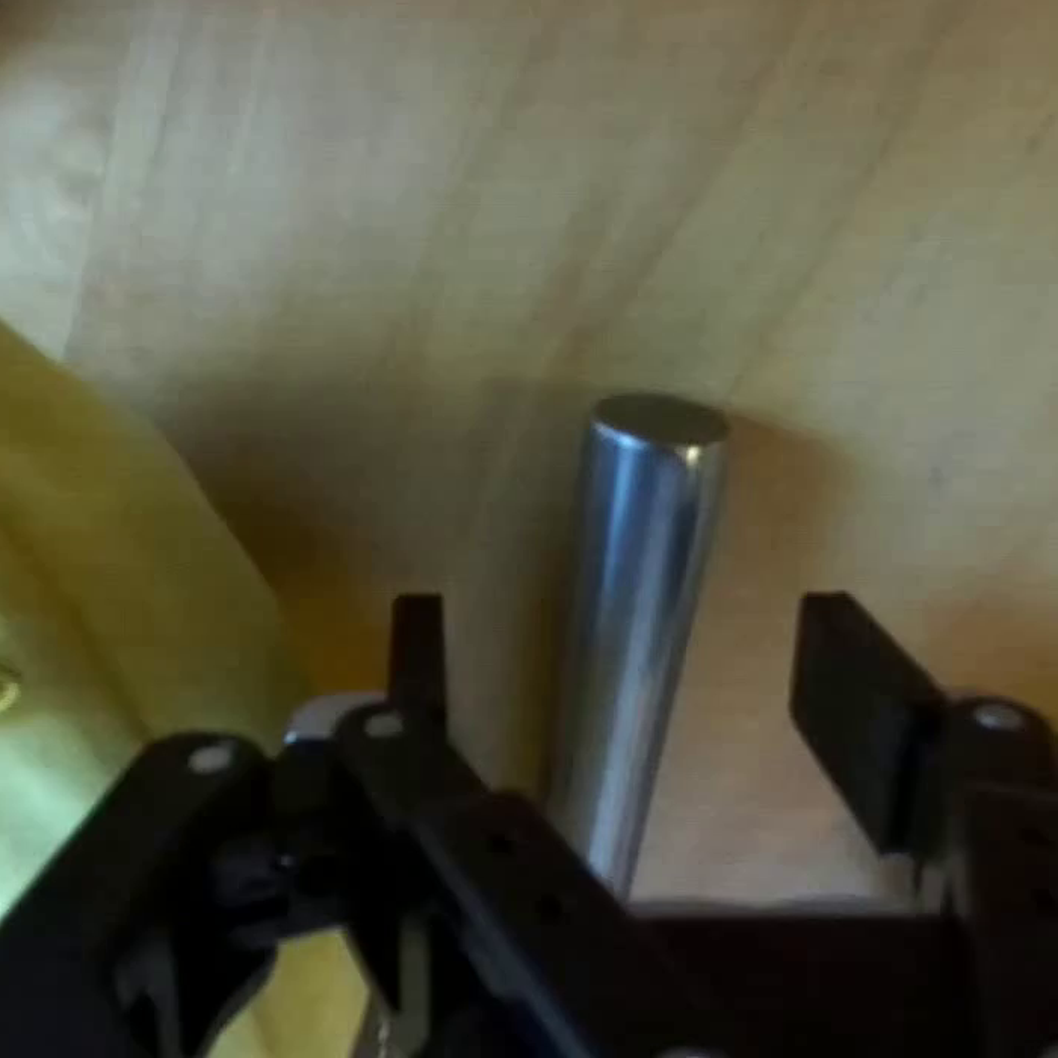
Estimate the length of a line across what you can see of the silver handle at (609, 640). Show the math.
Real span ≈ 2.0 cm
Edge pixels: (565, 634), (685, 652)
Apparent span = √((685 - 565)² + (652 - 634)²) = 121 px
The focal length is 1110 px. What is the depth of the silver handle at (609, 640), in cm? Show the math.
Depth = focal length × real span / apparent span = 1110 × 2.0 / 121 = 18.3 cm
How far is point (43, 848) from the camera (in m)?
0.121
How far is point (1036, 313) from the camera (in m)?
0.165
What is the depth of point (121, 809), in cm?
10.7
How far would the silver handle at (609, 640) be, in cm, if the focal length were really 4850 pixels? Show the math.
Depth = focal length × real span / apparent span = 4850 × 2.0 / 121 = 80.2 cm
